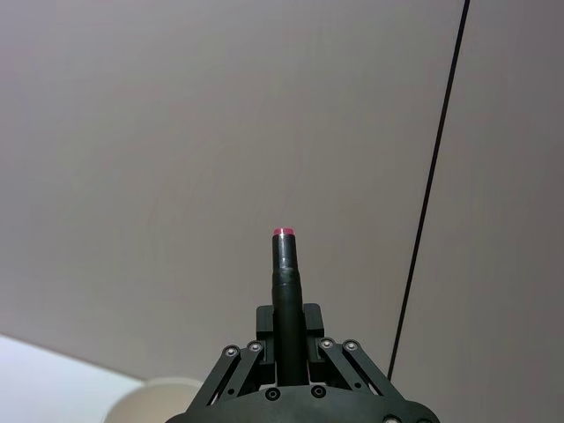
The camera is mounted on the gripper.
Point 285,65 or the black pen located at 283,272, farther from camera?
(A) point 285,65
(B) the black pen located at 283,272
(A)
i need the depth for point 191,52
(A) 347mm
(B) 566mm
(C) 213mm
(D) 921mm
(A)
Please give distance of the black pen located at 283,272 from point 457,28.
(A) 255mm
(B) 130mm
(A)
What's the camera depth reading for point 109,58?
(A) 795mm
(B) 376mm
(B)
